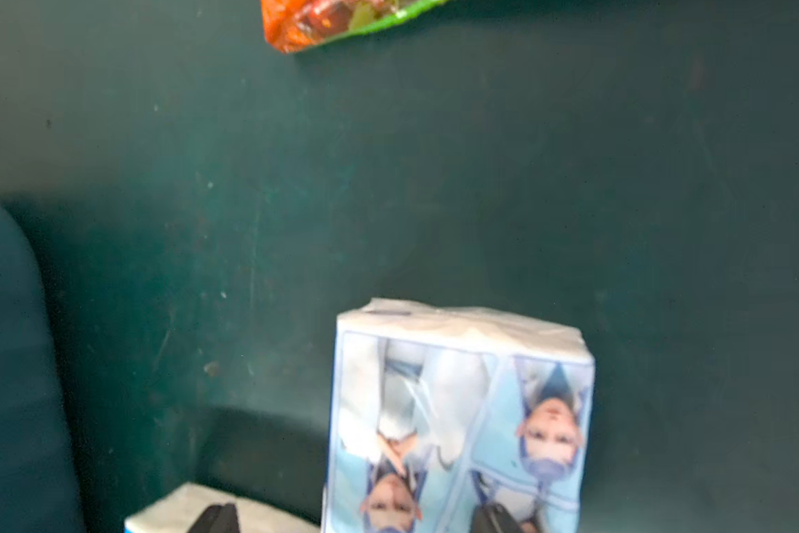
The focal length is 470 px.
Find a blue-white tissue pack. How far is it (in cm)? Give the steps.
Location: (460, 422)
Opposite edges: (326, 493), (578, 513)
Size in the image = sqrt((578 - 326)^2 + (513 - 493)^2) = 253 px
Actual size ≈ 4.8 cm
Distance = focal length * actual size / size in the image = 470 * 4.8 / 253 = 8.9 cm
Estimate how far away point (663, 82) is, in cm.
10.3
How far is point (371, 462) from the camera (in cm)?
9.6
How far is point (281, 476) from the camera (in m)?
0.135
